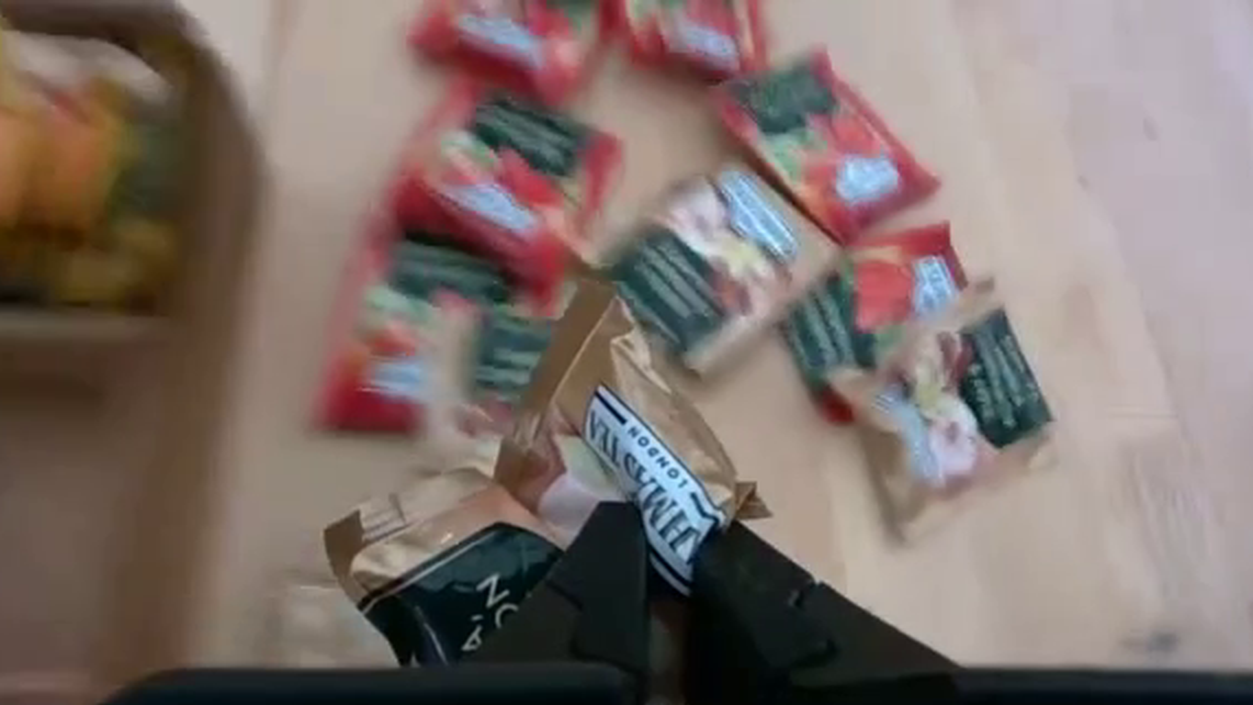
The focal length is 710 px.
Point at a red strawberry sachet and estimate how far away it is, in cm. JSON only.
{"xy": [808, 128], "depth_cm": 26.8}
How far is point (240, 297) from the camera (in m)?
0.209
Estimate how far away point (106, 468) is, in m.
0.191
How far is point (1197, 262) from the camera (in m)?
0.285
